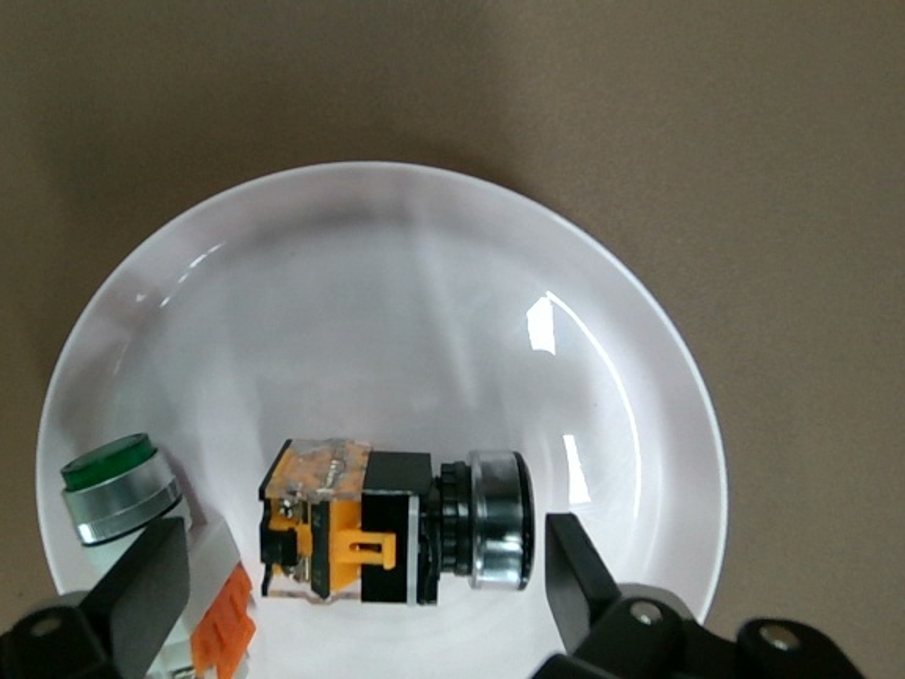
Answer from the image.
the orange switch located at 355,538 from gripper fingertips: 0.021m
